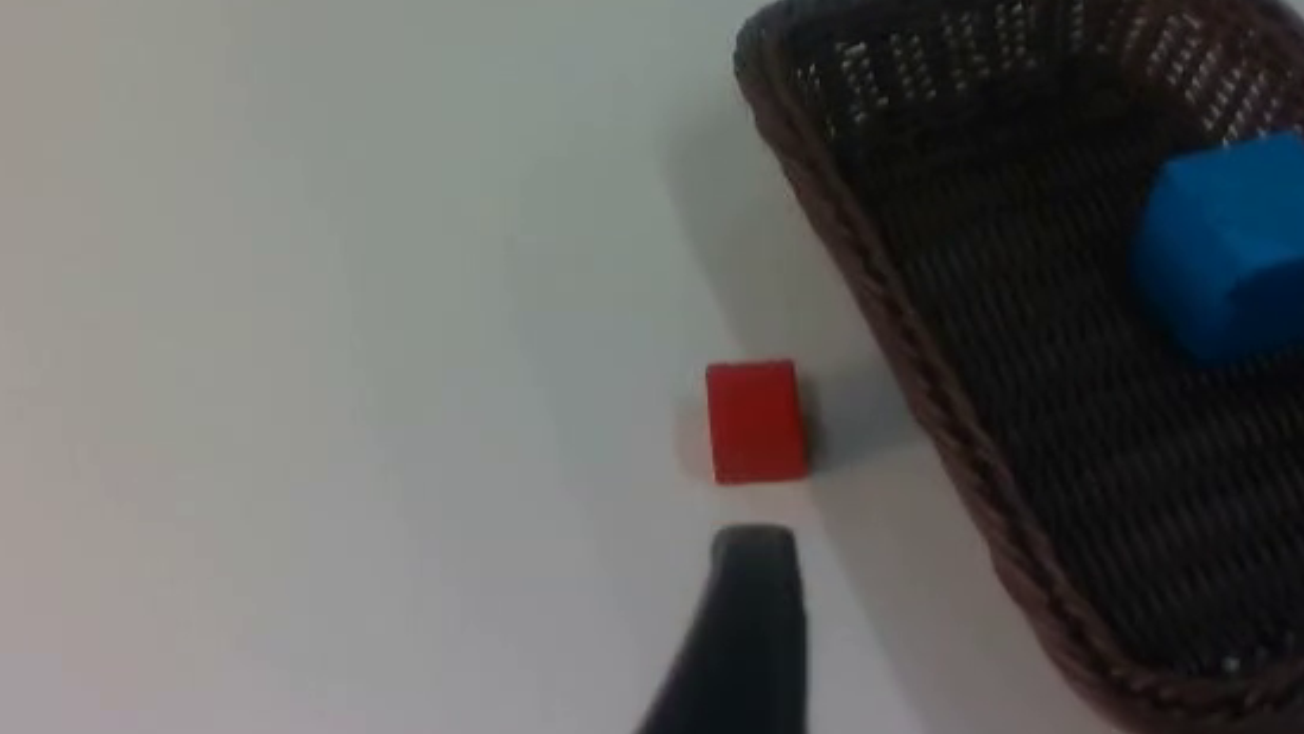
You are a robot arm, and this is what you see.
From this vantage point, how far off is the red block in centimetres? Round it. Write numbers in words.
Forty-six centimetres

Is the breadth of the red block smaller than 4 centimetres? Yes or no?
Yes

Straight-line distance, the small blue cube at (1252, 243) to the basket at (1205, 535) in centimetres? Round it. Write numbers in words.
Nine centimetres

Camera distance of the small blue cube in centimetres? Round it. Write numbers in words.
Forty-four centimetres

